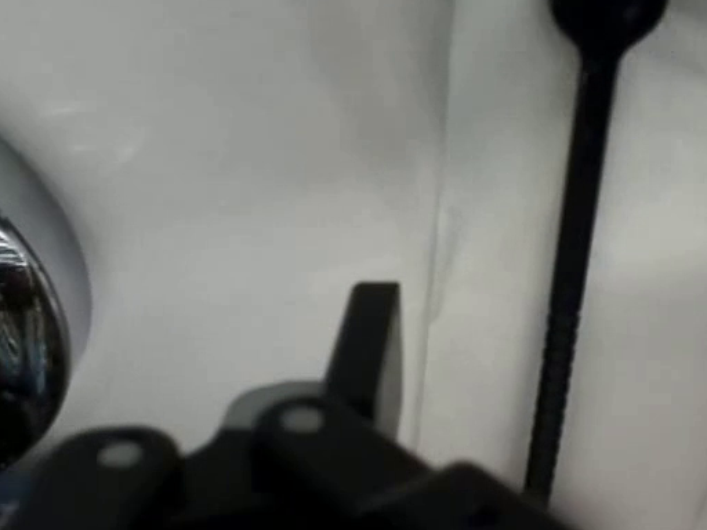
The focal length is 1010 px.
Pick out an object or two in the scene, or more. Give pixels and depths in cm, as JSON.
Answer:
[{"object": "black ladle", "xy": [580, 218], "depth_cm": 20.4}]

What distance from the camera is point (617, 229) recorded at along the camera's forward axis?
213 millimetres

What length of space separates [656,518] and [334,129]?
0.512 ft

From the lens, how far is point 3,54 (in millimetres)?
193

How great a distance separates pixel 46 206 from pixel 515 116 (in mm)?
96

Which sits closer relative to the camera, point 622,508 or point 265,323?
point 265,323

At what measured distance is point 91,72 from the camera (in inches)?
7.67

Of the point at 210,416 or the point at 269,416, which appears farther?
the point at 210,416

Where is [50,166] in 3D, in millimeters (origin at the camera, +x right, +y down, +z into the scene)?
(-59, -20, 209)

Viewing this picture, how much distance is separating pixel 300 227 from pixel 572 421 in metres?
0.091

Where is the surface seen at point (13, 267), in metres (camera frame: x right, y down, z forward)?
(-0.066, 0.000, 0.208)

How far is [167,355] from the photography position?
24.5cm

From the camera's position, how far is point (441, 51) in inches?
7.37

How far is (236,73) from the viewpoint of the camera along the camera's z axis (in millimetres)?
193

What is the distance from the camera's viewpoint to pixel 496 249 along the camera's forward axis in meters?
0.219

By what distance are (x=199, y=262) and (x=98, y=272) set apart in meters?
0.022

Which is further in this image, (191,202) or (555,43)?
(191,202)

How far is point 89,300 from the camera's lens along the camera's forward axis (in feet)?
0.757
